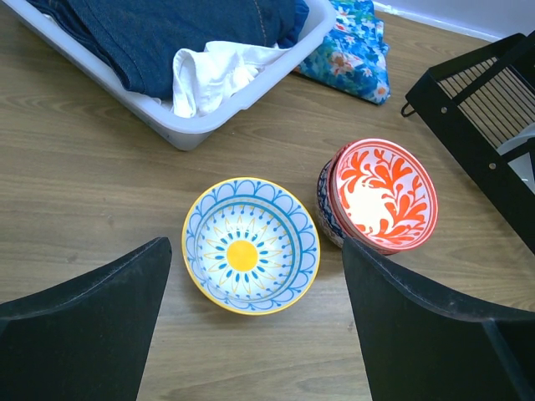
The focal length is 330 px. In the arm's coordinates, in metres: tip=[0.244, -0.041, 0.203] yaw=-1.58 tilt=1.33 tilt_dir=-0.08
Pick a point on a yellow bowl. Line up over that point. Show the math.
Yellow bowl: at (251, 255)
Where the gripper would land: (220, 295)
Error right in the picture: about 0.032 m
Error up in the picture: about 0.046 m
Picture right, in the arm's axes = (cos(yaw), sin(yaw)) = (cos(-1.58), sin(-1.58)) = (-0.009, -1.000)
Picture up, in the arm's axes = (-sin(yaw), cos(yaw)) = (1.000, -0.009)
Move = error right * picture right + error up * picture up = 0.032 * (-0.009, -1.000) + 0.046 * (1.000, -0.009) = (0.046, -0.032) m
Target = tip + move = (0.244, -0.041) + (0.046, -0.032) = (0.290, -0.073) m
Distance to move = sqrt(0.046^2 + (-0.032)^2) = 0.056 m
Lined up to begin with (within 0.02 m)? 0.056 >= 0.02, so no
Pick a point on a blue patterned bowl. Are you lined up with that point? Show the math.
Blue patterned bowl: at (326, 200)
Where the gripper would land: (220, 295)
Error right in the picture: about 0.092 m
Error up in the picture: about 0.088 m
Picture right, in the arm's axes = (cos(yaw), sin(yaw)) = (cos(-1.58), sin(-1.58)) = (-0.009, -1.000)
Picture up, in the arm's axes = (-sin(yaw), cos(yaw)) = (1.000, -0.009)
Move = error right * picture right + error up * picture up = 0.092 * (-0.009, -1.000) + 0.088 * (1.000, -0.009) = (0.087, -0.093) m
Target = tip + move = (0.244, -0.041) + (0.087, -0.093) = (0.331, -0.134) m
Distance to move = sqrt(0.087^2 + (-0.093)^2) = 0.127 m
Lined up (within 0.02 m)? 0.127 >= 0.02, so no
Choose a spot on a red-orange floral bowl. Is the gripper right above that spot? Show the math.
Red-orange floral bowl: at (384, 194)
Where the gripper would land: (220, 295)
Error right in the picture: about 0.174 m
Error up in the picture: about 0.117 m
Picture right, in the arm's axes = (cos(yaw), sin(yaw)) = (cos(-1.58), sin(-1.58)) = (-0.009, -1.000)
Picture up, in the arm's axes = (-sin(yaw), cos(yaw)) = (1.000, -0.009)
Move = error right * picture right + error up * picture up = 0.174 * (-0.009, -1.000) + 0.117 * (1.000, -0.009) = (0.115, -0.175) m
Target = tip + move = (0.244, -0.041) + (0.115, -0.175) = (0.359, -0.216) m
Distance to move = sqrt(0.115^2 + (-0.175)^2) = 0.209 m
Lined up (within 0.02 m)? 0.209 >= 0.02, so no
